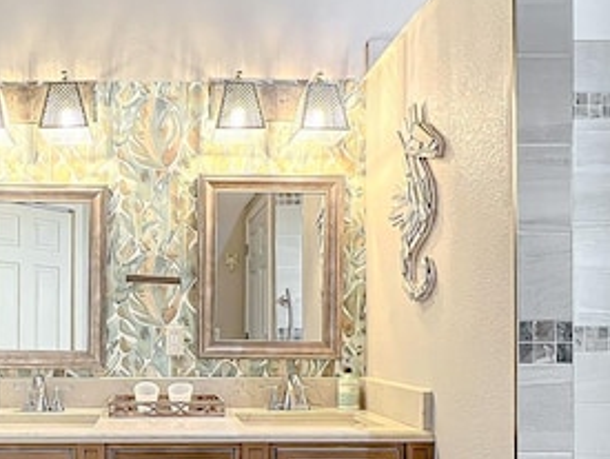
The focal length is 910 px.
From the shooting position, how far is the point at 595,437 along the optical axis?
3.57m

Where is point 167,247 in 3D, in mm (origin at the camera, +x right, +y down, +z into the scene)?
(-518, 65, 3407)

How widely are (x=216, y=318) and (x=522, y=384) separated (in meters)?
1.46

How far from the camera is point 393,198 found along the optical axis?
310cm

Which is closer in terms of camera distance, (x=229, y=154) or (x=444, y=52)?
(x=444, y=52)

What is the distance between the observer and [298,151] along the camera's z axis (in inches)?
139

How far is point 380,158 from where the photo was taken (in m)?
3.29

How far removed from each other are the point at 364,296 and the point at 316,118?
678 millimetres

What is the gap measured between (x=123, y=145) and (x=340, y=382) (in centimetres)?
120

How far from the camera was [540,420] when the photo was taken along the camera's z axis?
2169 mm

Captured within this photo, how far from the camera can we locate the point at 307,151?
3.54 metres

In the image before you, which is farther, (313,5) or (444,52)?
(313,5)

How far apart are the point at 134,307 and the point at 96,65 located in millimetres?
922

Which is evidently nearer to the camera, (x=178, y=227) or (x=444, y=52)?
(x=444, y=52)

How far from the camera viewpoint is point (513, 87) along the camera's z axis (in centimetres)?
225

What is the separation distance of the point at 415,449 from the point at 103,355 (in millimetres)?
1238

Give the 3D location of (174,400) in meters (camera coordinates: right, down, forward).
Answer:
(-0.47, 0.62, 3.23)

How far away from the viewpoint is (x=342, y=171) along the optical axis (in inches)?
139

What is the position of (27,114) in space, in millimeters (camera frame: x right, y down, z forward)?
(-1045, -440, 3383)

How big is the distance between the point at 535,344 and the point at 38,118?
2.06 metres

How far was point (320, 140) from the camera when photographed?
3.55 m
